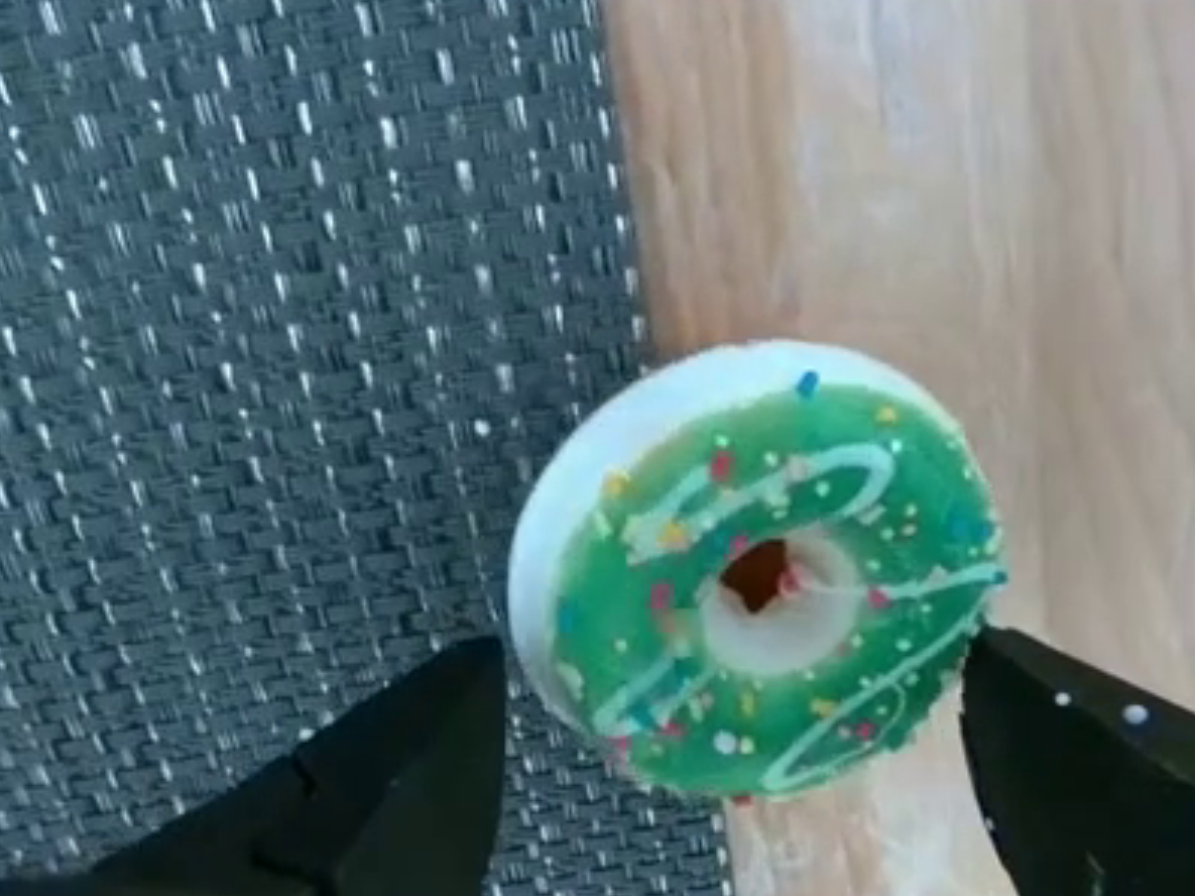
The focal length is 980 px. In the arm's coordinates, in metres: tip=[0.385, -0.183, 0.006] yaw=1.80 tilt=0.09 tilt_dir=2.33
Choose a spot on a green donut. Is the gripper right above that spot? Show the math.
Green donut: at (754, 564)
Going straight down, the gripper lands at: (725, 656)
Gap right in the image ~ 0.002 m
Gap up in the image ~ 0.014 m
Image right, in the arm's axes = (cos(yaw), sin(yaw)) = (cos(1.80), sin(1.80)) = (-0.227, 0.974)
Image up, in the arm's axes = (-sin(yaw), cos(yaw)) = (-0.974, -0.227)
Move = gap right * image right + gap up * image up = 0.002 * (-0.227, 0.974) + 0.014 * (-0.974, -0.227) = (-0.014, -0.001) m
Goal = tip + move = (0.385, -0.183) + (-0.014, -0.001) = (0.371, -0.184) m
Length of the move = sqrt((-0.014)**2 + (-0.001)**2) = 0.014 m
Lined up (within 0.02 m)? 0.014 < 0.02, so yes
